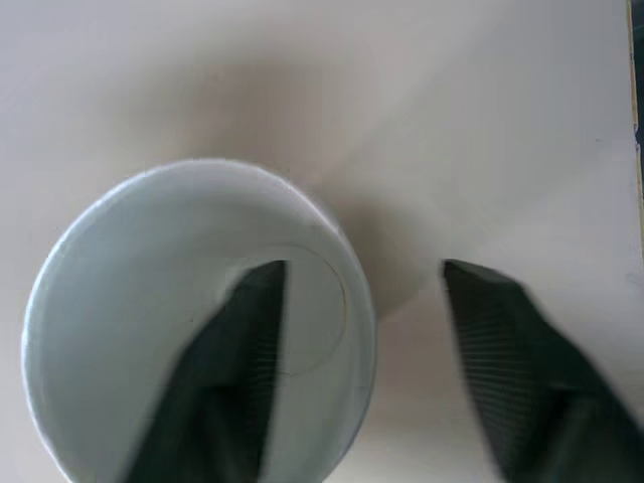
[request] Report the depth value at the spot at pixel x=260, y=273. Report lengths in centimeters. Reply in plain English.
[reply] In camera coordinates, the spot at pixel x=260, y=273 has a depth of 8.5 centimetres.
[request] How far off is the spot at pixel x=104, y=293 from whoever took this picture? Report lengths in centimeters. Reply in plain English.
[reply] In camera coordinates, the spot at pixel x=104, y=293 has a depth of 9.8 centimetres.
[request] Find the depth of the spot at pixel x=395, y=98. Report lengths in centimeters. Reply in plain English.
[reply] In camera coordinates, the spot at pixel x=395, y=98 has a depth of 16.5 centimetres.
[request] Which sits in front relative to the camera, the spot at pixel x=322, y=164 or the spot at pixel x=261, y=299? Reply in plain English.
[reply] Comparing how far the spot at pixel x=322, y=164 and the spot at pixel x=261, y=299 are from the camera, the nearer is the spot at pixel x=261, y=299.
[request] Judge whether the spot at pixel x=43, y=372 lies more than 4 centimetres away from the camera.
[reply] yes
